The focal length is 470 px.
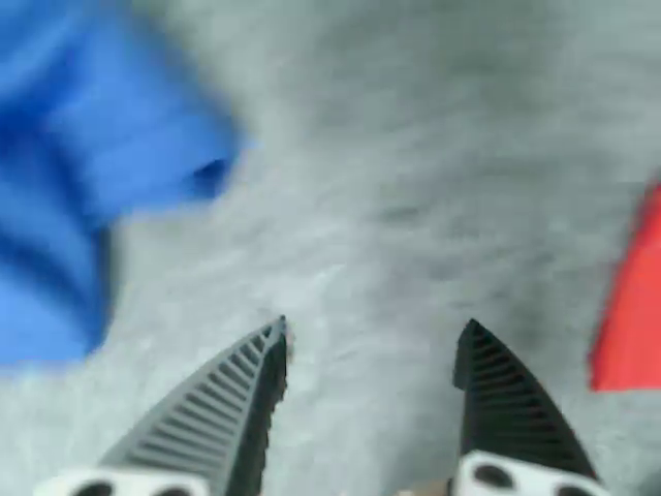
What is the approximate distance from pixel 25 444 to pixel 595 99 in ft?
0.996

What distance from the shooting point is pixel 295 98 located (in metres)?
0.173

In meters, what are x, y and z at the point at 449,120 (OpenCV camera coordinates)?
(0.046, -0.049, 0.179)

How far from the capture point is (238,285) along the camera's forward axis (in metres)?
0.203

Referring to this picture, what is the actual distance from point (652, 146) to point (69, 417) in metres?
0.288

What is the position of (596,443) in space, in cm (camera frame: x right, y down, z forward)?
(14.4, 10.5, 25.2)

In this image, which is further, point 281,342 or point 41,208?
point 41,208

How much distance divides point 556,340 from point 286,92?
0.167 metres

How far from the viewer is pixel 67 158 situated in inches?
6.57

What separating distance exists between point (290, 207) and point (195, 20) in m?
0.075

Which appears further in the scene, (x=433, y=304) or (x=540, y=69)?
(x=433, y=304)

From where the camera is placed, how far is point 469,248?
201mm

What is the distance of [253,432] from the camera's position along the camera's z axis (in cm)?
9.4

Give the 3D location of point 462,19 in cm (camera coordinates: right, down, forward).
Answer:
(4.7, -8.1, 16.5)

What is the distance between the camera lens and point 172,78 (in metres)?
0.161

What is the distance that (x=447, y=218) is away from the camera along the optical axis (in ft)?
0.639

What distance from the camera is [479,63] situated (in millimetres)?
171

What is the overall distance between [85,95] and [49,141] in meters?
0.025

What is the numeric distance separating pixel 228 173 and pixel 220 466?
0.409 feet

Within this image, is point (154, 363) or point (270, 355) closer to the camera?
point (270, 355)

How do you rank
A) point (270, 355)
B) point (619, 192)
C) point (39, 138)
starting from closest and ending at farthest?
1. point (270, 355)
2. point (39, 138)
3. point (619, 192)

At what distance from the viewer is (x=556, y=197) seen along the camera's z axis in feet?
0.635

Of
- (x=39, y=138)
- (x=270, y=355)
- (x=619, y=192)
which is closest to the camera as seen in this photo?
(x=270, y=355)
